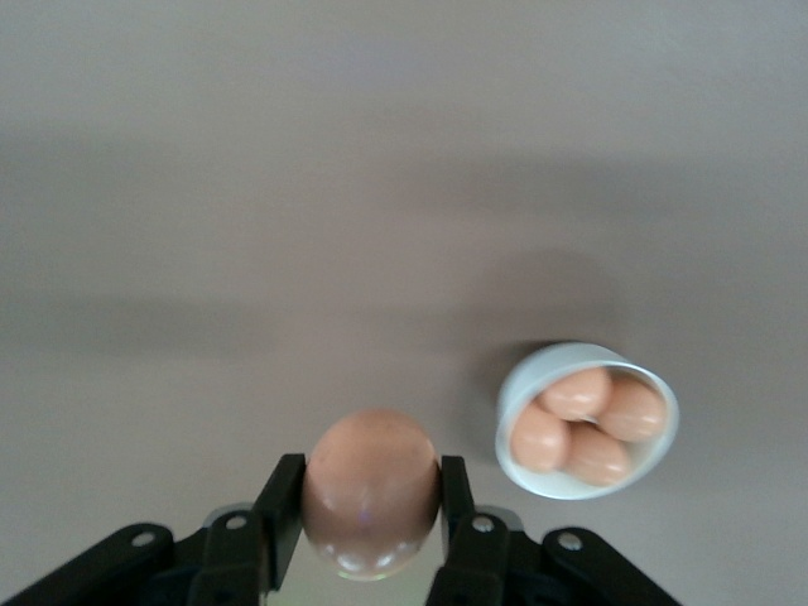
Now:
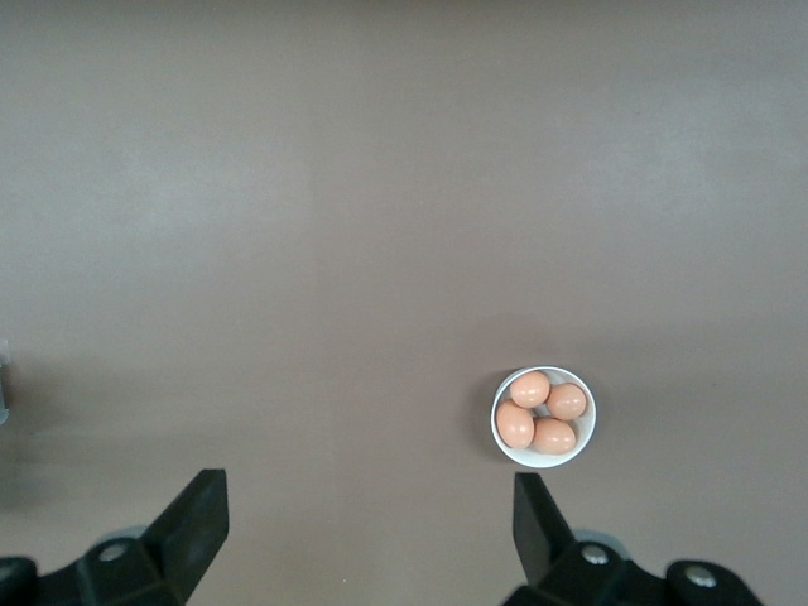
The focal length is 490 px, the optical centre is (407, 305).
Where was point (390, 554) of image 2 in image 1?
[316, 561]
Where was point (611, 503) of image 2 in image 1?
[636, 522]
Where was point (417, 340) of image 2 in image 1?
[392, 275]
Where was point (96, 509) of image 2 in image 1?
out of view
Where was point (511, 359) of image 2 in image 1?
[551, 324]
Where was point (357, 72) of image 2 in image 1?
out of view
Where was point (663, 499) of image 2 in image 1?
[706, 521]
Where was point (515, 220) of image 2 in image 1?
[629, 63]
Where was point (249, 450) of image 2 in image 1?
[85, 421]
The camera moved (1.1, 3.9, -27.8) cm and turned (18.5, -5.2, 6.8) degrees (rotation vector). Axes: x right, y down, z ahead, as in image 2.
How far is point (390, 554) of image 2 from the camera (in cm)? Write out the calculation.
In image 1: (316, 561)
Lens distortion: small
Corrected for the turn = (316, 561) rotated by (-18.5, 5.2, -6.8) degrees = (393, 818)
Shift in y = 818 - 554 = 264 px
Pixels from centre = 818 - 305 = 513 px
Depth = (focal length * move down - pixels from centre * move ahead) / shift = (490 * 3.9 - 513 * (-27.8)) / 264 = (1911 - (-14261.4)) / 264 = 16172.4 / 264 = 61.3 cm
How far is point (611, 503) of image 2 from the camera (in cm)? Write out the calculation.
In image 1: (636, 522)
Lens distortion: small
Corrected for the turn = (636, 522) rotated by (-18.5, 5.2, -6.8) degrees = (799, 730)
Shift in y = 730 - 503 = 227 px
Pixels from centre = 730 - 305 = 425 px
Depth = (focal length * move down - pixels from centre * move ahead) / shift = (490 * 3.9 - 425 * (-27.8)) / 227 = (1911 - (-11815)) / 227 = 13726 / 227 = 60.5 cm
